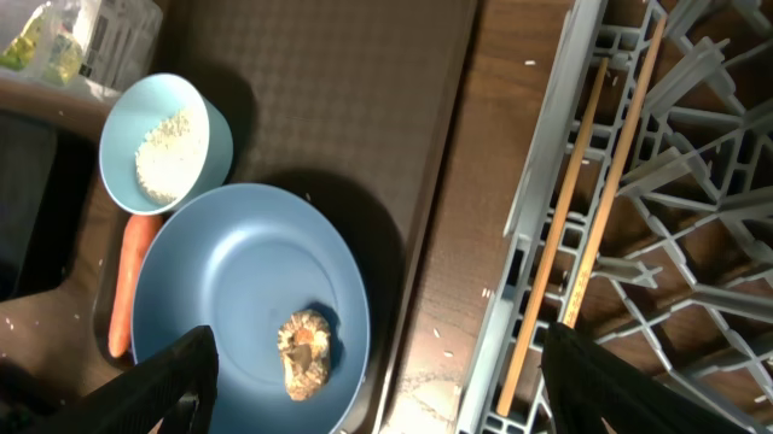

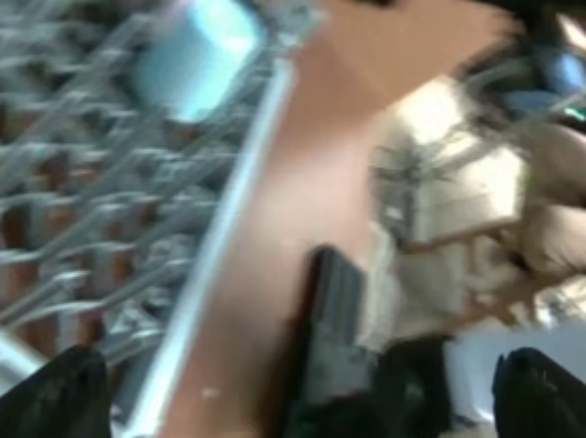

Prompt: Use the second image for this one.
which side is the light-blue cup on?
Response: left

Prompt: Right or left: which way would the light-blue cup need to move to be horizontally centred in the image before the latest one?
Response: right

